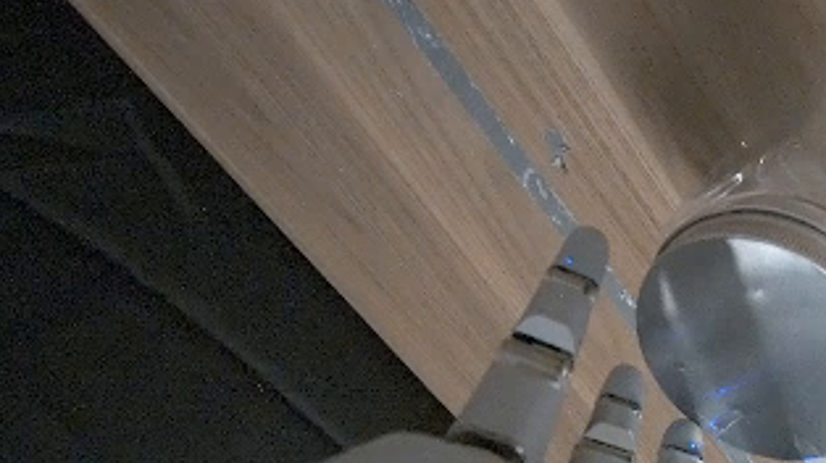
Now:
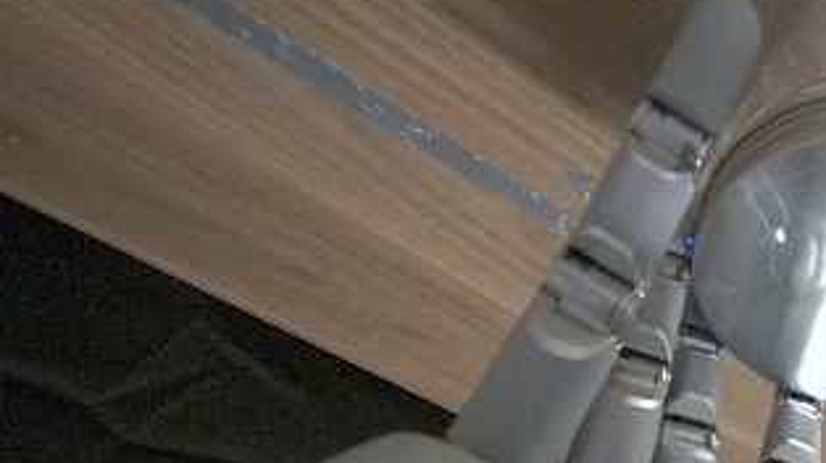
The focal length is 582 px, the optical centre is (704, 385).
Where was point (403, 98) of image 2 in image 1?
[425, 2]
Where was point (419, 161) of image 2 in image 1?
[417, 62]
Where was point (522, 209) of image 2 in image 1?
[494, 147]
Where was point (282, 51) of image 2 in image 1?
out of view
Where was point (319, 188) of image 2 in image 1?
[311, 42]
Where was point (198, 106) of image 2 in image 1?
out of view
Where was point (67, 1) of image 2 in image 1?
out of view
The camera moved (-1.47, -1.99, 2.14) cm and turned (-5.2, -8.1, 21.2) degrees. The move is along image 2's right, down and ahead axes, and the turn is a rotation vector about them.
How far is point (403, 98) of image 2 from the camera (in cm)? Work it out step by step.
In image 1: (425, 2)
Lens distortion: small, but non-square pixels can throw off triangulation
Depth ≈ 22.1 cm
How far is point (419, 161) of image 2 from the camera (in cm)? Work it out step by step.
In image 1: (417, 62)
Lens distortion: small, but non-square pixels can throw off triangulation
Depth ≈ 23.9 cm
